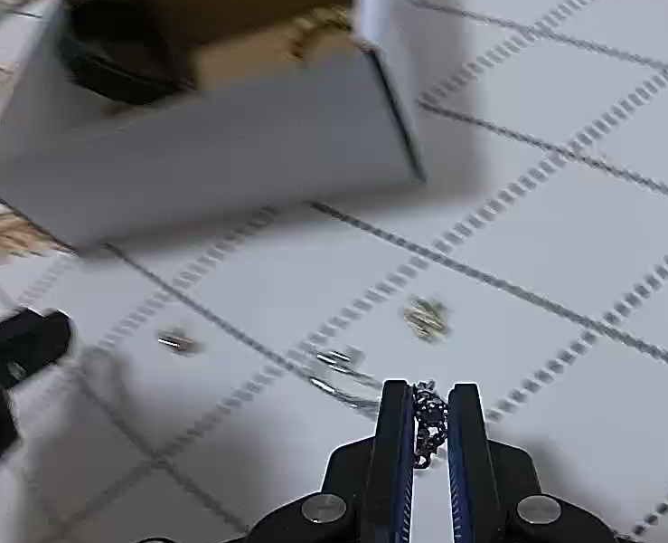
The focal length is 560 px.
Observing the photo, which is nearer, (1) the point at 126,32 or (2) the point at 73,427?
(2) the point at 73,427

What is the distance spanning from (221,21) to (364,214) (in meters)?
0.143

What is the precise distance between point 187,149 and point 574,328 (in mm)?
141

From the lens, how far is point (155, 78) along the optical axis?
0.249 m

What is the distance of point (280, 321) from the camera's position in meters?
0.200

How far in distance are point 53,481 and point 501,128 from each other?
9.31 inches

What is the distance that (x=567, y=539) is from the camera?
0.214 feet

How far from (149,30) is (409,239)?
0.587ft

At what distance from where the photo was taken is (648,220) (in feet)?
0.545

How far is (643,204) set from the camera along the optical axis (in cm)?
16.9

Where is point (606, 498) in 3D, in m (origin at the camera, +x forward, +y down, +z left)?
(0.139, 0.067, -0.077)

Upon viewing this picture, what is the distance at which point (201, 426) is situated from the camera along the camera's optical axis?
0.195 m

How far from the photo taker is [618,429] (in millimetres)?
145

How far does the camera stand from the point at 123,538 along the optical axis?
18.8 centimetres

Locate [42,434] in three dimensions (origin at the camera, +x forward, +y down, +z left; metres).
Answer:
(0.220, 0.073, 0.134)

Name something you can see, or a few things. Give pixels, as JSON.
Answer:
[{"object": "silver chain", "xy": [428, 427]}]

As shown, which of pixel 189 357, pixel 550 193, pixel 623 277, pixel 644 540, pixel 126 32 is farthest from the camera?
pixel 126 32

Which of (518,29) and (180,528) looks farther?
(518,29)
